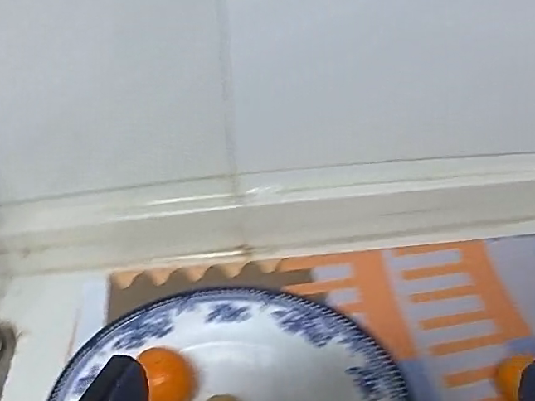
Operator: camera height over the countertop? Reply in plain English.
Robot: The camera is 255 mm above the countertop.
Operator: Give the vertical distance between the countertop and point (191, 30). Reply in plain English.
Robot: Point (191, 30) is 173 mm above the countertop.
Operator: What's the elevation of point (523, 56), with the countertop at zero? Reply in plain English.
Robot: Relative to the countertop, the height of point (523, 56) is 146 mm.
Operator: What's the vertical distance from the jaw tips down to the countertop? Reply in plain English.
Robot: The tool tip's height over the countertop is 150 mm.
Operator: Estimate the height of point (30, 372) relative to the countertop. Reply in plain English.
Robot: Measured up from the countertop, point (30, 372) is at 0 mm.
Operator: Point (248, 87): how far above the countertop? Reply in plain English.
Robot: Relative to the countertop, the height of point (248, 87) is 128 mm.
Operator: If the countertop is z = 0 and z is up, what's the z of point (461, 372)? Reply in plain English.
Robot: Point (461, 372) is 0 mm above the countertop.
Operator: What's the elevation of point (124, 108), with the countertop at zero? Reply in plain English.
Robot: Measured up from the countertop, point (124, 108) is at 123 mm.
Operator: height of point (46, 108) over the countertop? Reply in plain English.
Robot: Measured up from the countertop, point (46, 108) is at 132 mm.
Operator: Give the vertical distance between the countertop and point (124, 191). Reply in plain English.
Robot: Point (124, 191) is 56 mm above the countertop.
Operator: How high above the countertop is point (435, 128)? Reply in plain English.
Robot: Relative to the countertop, the height of point (435, 128) is 84 mm.
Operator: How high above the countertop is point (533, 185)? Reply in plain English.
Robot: Point (533, 185) is 33 mm above the countertop.
